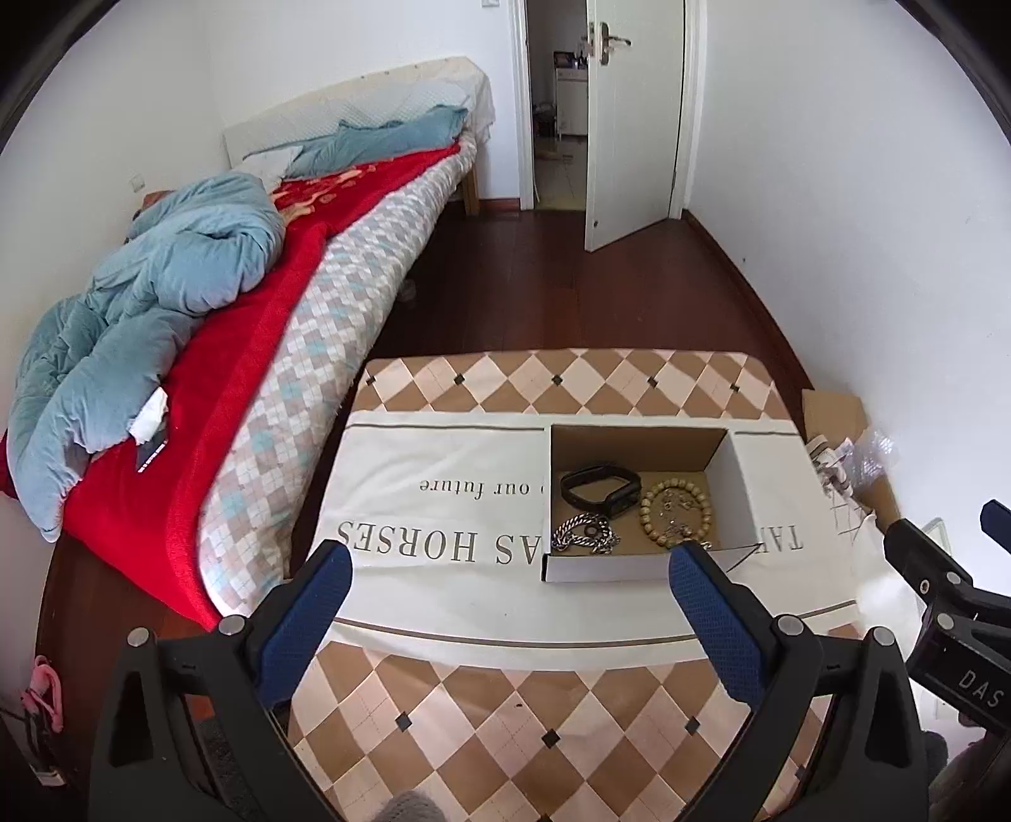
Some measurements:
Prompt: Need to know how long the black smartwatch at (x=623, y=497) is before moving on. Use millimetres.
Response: ~76 millimetres

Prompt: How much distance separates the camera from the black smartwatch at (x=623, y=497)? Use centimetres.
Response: ~33.5 centimetres

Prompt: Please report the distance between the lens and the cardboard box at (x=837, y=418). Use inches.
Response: ~26.5 inches

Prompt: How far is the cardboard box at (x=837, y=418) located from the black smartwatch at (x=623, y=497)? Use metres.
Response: ~0.759 metres

